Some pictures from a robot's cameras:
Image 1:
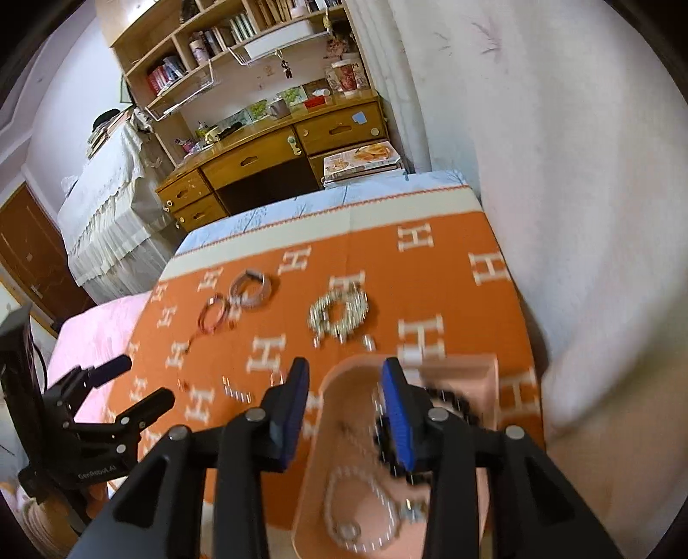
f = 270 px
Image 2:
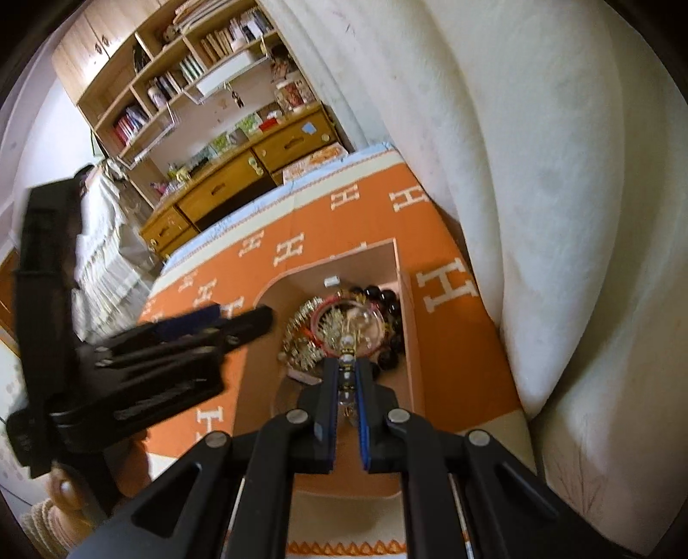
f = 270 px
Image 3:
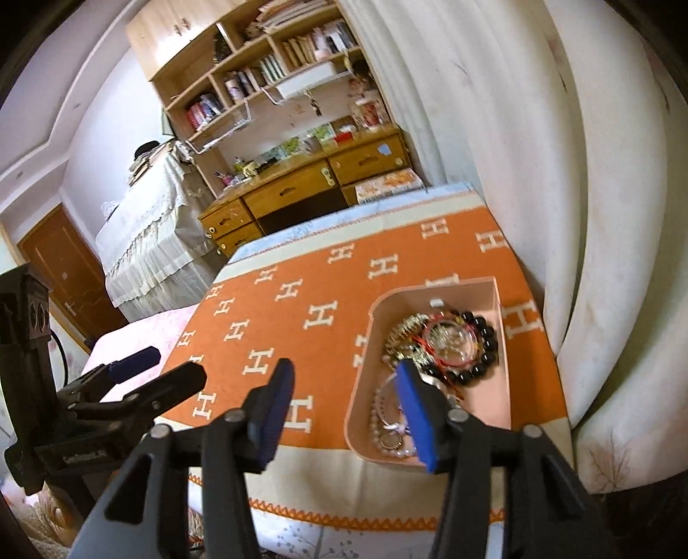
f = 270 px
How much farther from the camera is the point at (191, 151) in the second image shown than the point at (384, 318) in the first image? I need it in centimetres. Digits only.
101.5
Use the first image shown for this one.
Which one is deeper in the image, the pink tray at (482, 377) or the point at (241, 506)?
pink tray at (482, 377)
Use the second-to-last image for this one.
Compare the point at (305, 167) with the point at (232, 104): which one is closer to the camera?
point at (305, 167)
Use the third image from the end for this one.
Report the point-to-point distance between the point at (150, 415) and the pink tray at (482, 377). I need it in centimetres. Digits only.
25.4
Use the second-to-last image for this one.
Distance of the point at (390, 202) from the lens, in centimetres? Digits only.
31.4
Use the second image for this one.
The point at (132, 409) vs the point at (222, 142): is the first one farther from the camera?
Nope.
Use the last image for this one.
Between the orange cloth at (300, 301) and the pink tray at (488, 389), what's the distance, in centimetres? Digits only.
30.7
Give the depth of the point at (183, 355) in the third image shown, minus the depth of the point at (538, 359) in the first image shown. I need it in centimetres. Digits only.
21.2
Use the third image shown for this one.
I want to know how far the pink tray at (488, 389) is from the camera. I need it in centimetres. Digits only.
20.4
